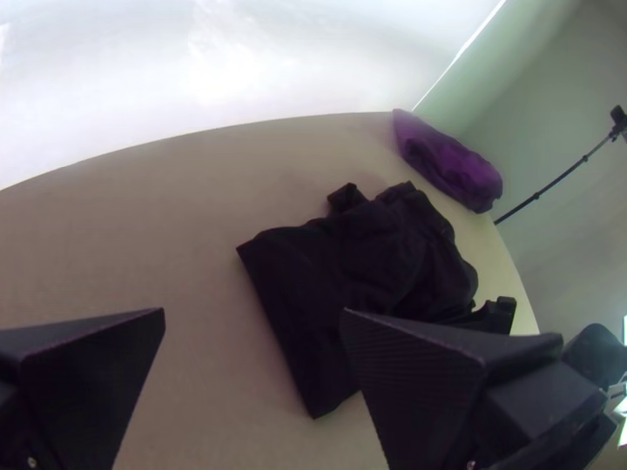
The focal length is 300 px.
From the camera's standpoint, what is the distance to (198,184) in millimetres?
330

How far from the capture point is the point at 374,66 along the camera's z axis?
0.651 meters

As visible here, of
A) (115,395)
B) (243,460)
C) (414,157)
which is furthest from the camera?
(414,157)

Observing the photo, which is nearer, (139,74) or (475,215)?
(139,74)

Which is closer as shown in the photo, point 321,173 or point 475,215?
point 321,173

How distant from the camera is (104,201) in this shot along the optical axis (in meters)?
0.265

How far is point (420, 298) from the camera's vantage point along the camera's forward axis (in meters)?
0.372

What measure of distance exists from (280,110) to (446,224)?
16.36 inches

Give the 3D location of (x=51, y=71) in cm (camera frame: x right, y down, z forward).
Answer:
(-31.3, -21.6, 22.6)

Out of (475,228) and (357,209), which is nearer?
(357,209)

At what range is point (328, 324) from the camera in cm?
31.2

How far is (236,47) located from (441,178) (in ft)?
1.473

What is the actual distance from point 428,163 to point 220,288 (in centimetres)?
46.0

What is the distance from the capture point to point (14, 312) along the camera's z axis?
6.68 inches

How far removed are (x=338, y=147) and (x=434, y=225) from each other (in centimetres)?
19.7

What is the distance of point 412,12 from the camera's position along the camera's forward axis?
52.2cm

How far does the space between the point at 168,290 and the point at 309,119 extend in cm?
35.8

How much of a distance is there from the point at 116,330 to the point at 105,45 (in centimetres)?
38.8

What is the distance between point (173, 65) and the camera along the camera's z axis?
35.9 cm

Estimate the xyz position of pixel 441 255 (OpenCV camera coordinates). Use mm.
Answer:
(178, 27, 386)

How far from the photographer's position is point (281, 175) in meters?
0.395

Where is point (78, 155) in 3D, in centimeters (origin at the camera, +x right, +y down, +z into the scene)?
(-37.5, -13.7, 36.8)

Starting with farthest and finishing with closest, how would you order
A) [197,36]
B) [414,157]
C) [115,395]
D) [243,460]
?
1. [414,157]
2. [197,36]
3. [243,460]
4. [115,395]
